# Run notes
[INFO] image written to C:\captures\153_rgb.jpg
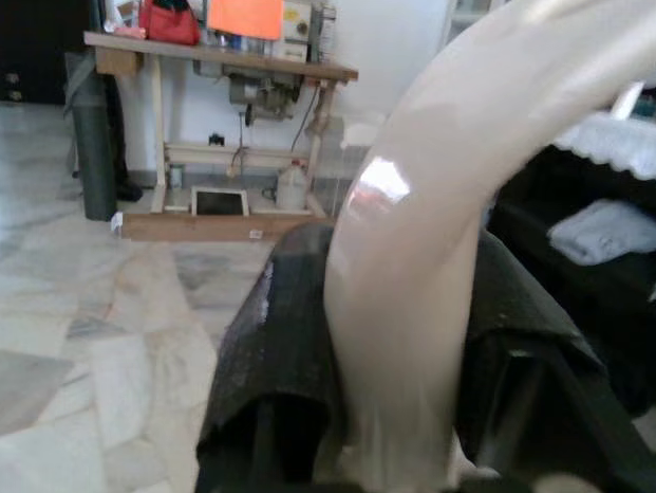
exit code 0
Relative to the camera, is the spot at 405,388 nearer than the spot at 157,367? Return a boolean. True
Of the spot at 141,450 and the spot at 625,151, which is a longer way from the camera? The spot at 625,151.
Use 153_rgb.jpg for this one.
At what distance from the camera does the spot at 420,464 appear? 6.6 centimeters.
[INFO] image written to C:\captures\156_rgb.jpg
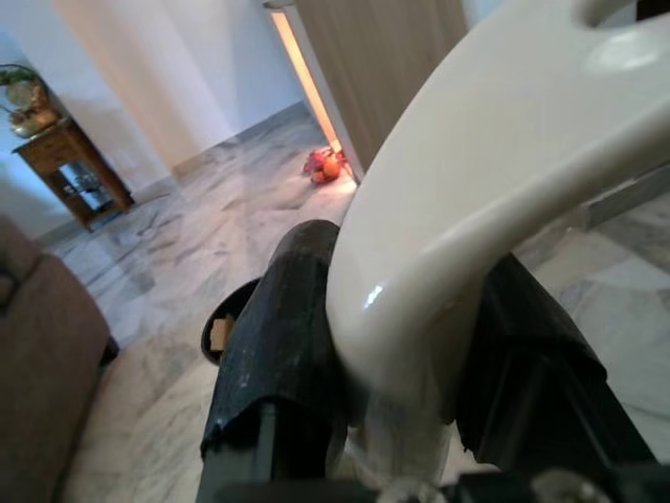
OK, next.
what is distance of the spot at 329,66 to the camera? 118.0 centimeters.
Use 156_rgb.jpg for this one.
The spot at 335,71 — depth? 119.1 centimeters.
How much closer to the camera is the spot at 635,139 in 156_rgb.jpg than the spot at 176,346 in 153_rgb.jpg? 112.0 centimeters.
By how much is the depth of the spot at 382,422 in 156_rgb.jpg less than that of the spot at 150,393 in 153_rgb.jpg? 95.4 centimeters.
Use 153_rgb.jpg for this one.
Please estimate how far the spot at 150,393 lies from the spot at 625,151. 127.9 centimeters.
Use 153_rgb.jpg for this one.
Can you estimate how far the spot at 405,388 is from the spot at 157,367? 115.9 centimeters.
